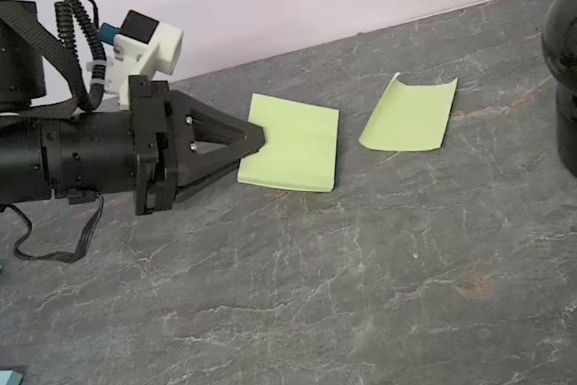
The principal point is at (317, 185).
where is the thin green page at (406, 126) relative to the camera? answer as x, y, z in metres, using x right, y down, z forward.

[0.066, -0.038, 0.418]

